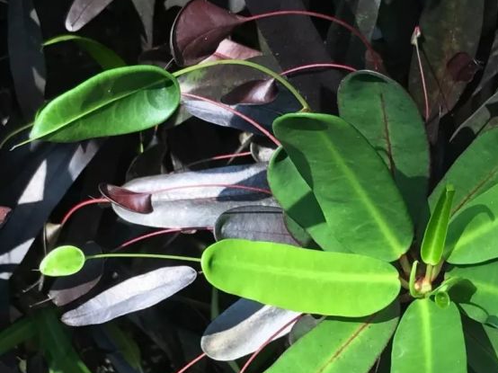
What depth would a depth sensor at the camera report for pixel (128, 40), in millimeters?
714

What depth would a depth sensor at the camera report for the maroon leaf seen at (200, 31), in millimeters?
564

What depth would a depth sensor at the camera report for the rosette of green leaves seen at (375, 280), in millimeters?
534

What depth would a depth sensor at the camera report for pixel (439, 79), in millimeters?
619

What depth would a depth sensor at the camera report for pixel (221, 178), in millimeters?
629

